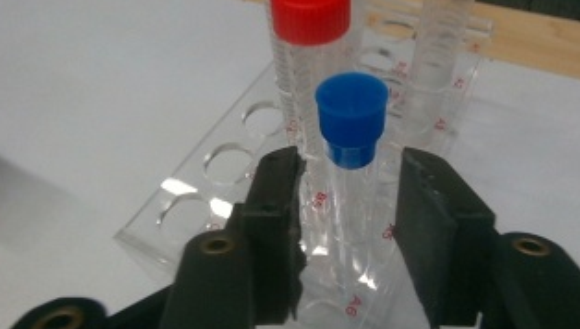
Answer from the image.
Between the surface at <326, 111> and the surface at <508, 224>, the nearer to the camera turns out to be the surface at <326, 111>.
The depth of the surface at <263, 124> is 15.5 centimeters.
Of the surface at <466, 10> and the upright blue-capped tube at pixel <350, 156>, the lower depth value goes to the upright blue-capped tube at pixel <350, 156>.
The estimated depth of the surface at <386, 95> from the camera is 7.9 centimeters.
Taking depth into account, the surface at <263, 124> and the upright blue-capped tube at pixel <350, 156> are 7.9 centimeters apart.
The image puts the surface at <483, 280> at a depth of 7.3 centimeters.
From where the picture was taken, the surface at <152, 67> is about 29.5 centimeters away.
